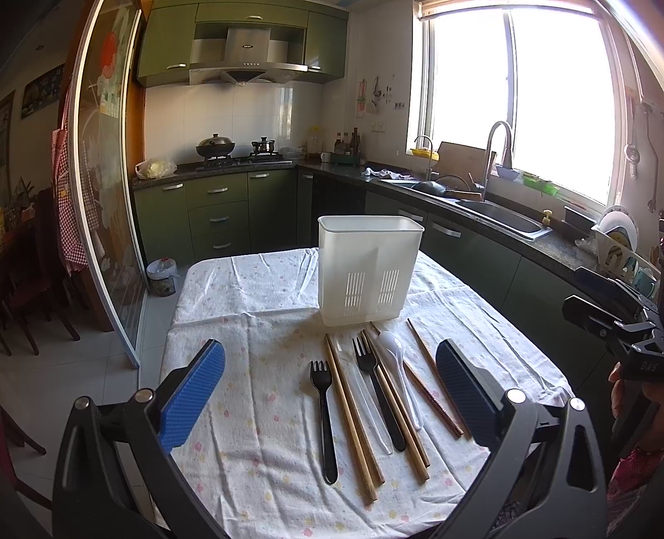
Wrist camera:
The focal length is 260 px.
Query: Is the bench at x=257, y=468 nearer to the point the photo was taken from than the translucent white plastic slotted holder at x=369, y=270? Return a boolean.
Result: True
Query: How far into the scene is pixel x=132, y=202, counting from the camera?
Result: Roughly 1369 mm
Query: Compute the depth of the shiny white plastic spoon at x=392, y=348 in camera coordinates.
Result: Roughly 335 mm
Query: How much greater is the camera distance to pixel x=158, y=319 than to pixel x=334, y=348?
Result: Roughly 990 mm
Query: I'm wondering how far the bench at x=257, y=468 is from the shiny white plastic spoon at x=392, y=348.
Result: Roughly 232 mm
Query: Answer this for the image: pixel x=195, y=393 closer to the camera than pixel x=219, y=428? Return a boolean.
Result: True
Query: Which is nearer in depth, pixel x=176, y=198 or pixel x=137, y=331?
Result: Pixel x=137, y=331
